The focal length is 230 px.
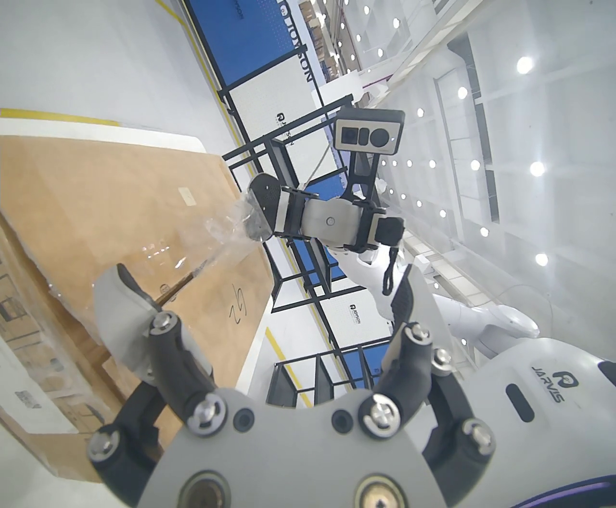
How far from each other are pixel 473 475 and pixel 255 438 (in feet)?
0.183

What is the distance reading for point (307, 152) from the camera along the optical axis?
2.877 meters

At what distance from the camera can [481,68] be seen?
3.283 metres

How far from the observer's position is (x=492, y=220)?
4081mm

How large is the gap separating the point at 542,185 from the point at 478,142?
4.044 ft

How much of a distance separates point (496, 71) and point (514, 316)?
15.316 feet

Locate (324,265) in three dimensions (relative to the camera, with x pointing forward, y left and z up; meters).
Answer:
(1.253, -0.160, -0.039)

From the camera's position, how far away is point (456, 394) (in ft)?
0.231

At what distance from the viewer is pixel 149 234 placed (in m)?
0.168

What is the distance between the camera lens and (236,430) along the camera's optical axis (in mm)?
54

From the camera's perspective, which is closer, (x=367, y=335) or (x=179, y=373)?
(x=179, y=373)

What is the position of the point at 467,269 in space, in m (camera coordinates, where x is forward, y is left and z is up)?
(4.650, -3.572, -0.238)

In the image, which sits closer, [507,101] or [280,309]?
[280,309]

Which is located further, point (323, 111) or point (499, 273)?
point (499, 273)

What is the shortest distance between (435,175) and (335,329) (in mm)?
3863

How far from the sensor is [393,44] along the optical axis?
404.5 cm

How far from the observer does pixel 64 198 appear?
0.389 feet
